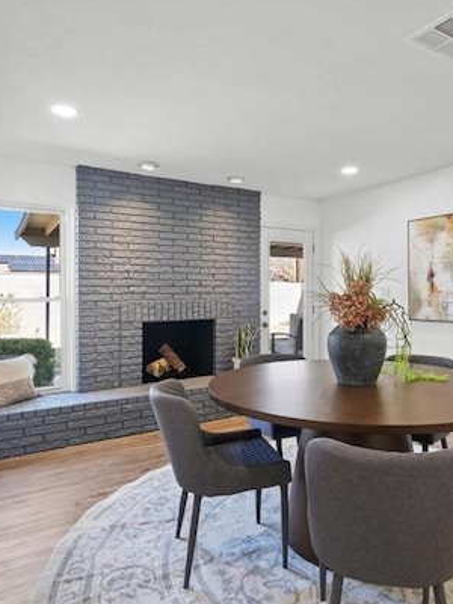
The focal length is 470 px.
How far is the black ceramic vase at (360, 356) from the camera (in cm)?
226.2
